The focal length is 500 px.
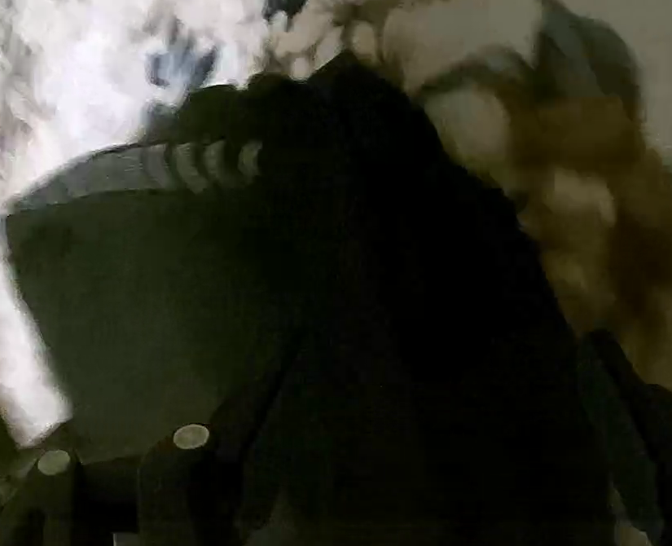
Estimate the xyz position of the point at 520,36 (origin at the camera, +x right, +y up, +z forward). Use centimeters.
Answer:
(5.9, 7.9, 14.5)

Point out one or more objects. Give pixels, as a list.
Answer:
- dark garment (370,266)

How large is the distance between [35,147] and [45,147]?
0.086 ft

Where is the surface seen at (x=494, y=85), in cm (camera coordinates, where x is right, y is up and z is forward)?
(5.2, 6.3, 15.3)

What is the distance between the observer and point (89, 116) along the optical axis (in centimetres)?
30.7

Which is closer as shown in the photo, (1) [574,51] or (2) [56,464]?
(2) [56,464]

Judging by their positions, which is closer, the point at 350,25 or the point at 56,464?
the point at 56,464

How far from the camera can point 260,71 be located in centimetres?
21.1

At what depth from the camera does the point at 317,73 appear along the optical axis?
0.626 ft

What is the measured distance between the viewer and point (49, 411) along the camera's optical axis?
1.315 ft

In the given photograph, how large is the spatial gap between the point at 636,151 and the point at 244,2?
190 millimetres

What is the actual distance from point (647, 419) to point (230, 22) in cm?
23.7

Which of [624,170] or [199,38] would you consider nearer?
[624,170]

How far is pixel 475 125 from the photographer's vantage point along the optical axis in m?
0.16

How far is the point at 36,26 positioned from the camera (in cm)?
39.3

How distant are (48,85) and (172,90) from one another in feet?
0.67

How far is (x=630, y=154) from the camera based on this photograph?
13.0 centimetres

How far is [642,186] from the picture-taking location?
130 millimetres
